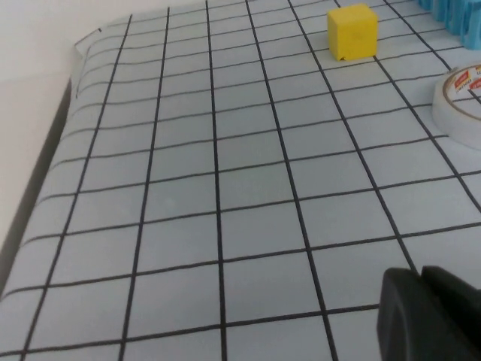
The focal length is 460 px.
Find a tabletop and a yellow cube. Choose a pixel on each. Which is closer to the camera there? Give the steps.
Tabletop: at (225, 189), depth ~ 33.6 cm
Yellow cube: at (352, 30), depth ~ 44.6 cm
Compare the depths: 33.6 < 44.6
Answer: tabletop
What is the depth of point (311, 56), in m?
0.497
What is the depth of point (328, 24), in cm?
48.0
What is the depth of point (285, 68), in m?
0.483
